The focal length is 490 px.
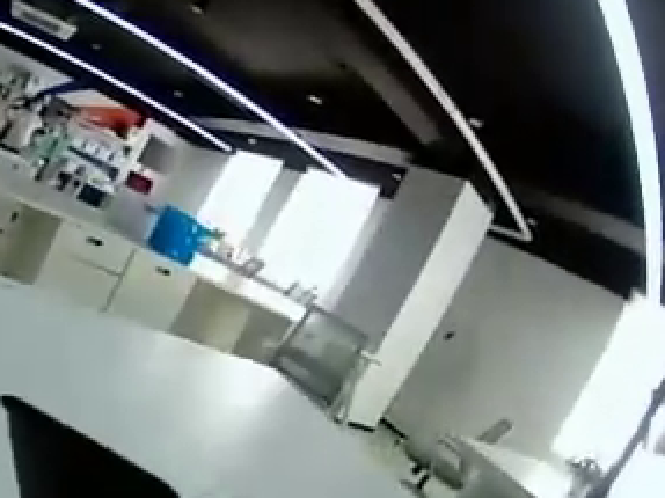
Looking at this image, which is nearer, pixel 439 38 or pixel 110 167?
pixel 439 38

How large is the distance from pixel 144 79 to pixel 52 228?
449.8cm

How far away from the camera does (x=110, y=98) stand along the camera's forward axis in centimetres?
575.2

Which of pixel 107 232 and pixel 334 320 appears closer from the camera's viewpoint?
pixel 107 232

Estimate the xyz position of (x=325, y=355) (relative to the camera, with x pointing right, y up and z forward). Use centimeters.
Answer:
(-3.7, -66.1, 302.2)

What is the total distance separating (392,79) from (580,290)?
2.874m

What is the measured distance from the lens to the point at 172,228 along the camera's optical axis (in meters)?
2.588

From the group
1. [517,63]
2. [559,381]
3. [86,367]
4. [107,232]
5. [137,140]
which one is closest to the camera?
[86,367]

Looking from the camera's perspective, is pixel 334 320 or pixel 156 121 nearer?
pixel 334 320

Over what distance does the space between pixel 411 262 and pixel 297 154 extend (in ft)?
7.870

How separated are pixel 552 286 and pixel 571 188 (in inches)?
54.13

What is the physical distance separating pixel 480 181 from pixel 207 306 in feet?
10.039

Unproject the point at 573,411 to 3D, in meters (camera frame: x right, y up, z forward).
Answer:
(2.508, -1.420, 4.297)

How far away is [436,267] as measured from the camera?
4.657 m

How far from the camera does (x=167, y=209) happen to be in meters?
2.632

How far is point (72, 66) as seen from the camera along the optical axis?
539.3 cm

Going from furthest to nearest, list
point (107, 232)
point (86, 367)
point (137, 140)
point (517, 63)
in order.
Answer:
point (137, 140) → point (517, 63) → point (107, 232) → point (86, 367)

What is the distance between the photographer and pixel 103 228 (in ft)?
7.144

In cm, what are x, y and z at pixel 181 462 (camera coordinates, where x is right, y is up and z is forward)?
(-16.7, -24.3, 50.1)

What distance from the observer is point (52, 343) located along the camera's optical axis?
0.592 meters

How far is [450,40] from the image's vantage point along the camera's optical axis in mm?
3061

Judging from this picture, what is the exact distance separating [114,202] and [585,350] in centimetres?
448.2

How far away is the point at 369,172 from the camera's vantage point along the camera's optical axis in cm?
595.8
